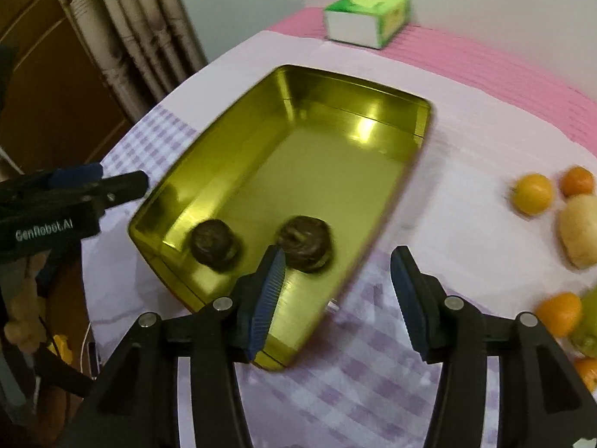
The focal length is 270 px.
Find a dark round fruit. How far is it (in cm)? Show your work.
Position in the image: (303, 238)
Opposite edges: (301, 216), (306, 271)
Apparent size = sqrt((306 - 301)**2 + (271 - 216)**2) = 55 px
Actual size ~ 3.9 cm
Depth = focal length * actual size / apparent size = 270 * 3.9 / 55 = 19.1 cm
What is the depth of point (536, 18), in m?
0.254
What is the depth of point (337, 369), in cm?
14.7
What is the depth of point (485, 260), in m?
0.176
